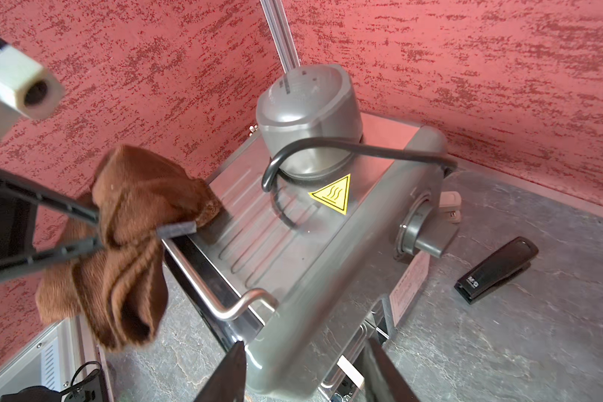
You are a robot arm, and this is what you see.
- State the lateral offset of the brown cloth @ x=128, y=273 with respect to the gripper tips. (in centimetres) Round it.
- Left 11 cm.
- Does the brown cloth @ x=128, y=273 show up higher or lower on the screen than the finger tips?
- Higher.
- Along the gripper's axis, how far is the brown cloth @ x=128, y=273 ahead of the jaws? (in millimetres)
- 66 mm.
